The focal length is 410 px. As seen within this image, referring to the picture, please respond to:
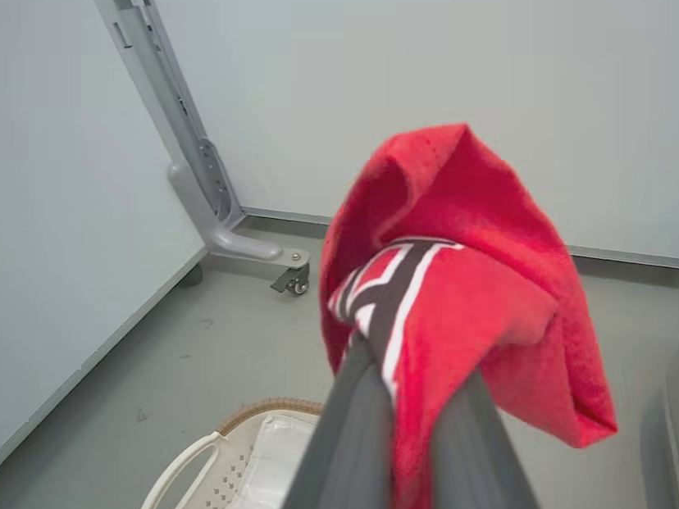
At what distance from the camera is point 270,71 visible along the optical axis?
0.653 m

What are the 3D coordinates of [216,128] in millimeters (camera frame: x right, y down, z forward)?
(-226, -236, 781)

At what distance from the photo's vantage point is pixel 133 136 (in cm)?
63.7

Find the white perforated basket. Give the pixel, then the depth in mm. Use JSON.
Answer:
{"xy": [204, 479], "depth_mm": 419}

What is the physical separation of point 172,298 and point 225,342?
0.189 m

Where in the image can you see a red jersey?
(462, 277)

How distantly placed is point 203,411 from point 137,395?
0.127 meters

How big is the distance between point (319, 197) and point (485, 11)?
431mm

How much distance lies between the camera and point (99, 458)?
1.991ft

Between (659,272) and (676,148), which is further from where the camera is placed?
(659,272)

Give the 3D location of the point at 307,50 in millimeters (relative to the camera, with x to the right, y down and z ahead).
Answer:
(-48, -305, 604)

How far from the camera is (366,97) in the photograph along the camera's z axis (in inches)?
24.05

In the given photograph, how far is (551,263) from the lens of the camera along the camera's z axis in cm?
11.0

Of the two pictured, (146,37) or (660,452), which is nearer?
(660,452)

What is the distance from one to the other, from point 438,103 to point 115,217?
0.504 m

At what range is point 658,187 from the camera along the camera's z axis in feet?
1.650

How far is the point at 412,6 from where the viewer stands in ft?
1.647

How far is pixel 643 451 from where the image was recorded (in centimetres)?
44.0

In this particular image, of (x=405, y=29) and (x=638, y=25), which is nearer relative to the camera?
(x=638, y=25)
